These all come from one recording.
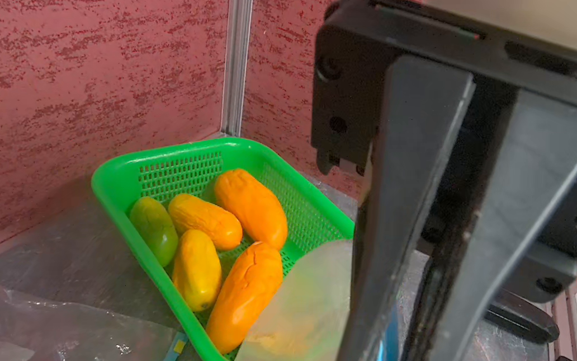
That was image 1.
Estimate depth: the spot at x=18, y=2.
46.1 centimeters
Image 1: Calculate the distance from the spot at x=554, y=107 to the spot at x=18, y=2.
53.4 centimeters
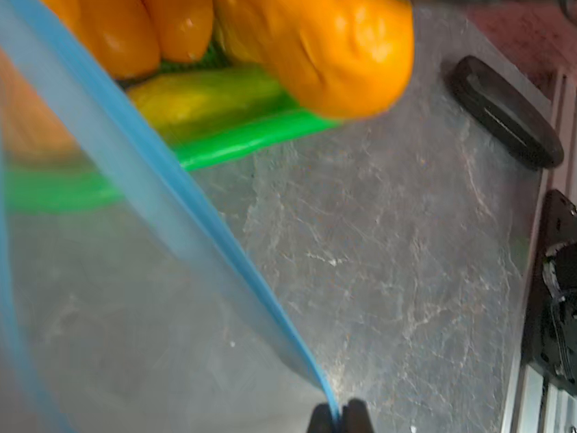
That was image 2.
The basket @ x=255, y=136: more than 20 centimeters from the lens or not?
yes
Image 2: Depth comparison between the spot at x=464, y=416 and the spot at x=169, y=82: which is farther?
the spot at x=464, y=416
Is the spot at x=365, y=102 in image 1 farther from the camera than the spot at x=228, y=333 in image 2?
no
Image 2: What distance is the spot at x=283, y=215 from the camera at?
35.1 centimeters
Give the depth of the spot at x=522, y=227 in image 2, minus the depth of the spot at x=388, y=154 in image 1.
38.2 centimeters
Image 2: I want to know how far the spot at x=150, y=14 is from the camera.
30.4 centimeters
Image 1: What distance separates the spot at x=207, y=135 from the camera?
87.2 centimeters
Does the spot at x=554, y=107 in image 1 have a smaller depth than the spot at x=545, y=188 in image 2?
yes
